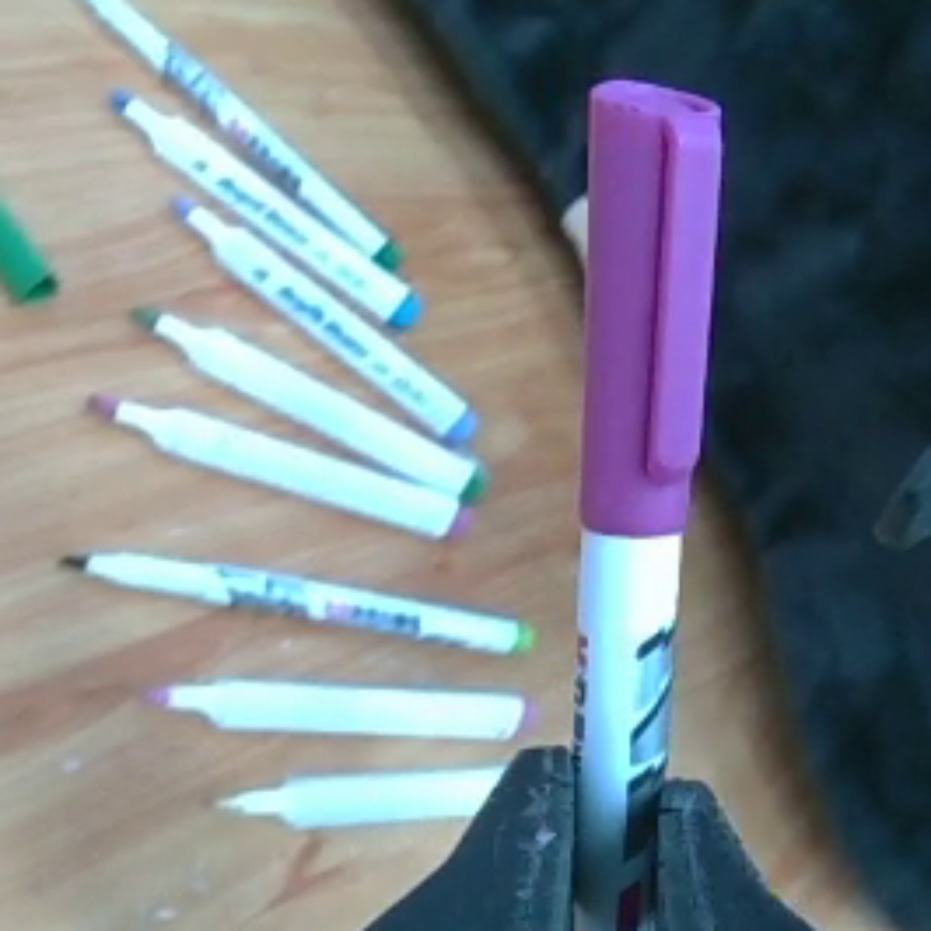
[request] Which one's further back, the purple cap at (652, 138) or the white pen barrel at (239, 705)?
[reply] The white pen barrel
[request] the purple cap at (652, 138) how wide
[reply] Approx. 0.011 m
[request] How long is the purple cap at (652, 138) please?
[reply] Approx. 0.040 m
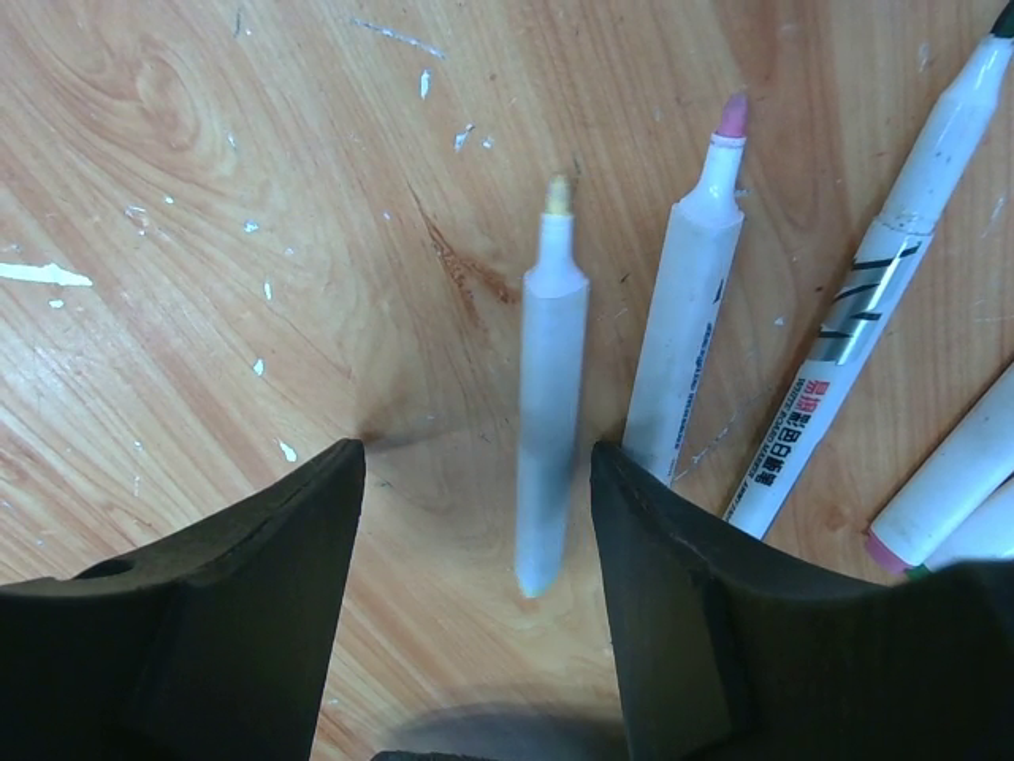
[request] the pen barrel at (555, 321) how wide
[reply] Approx. 0.013 m
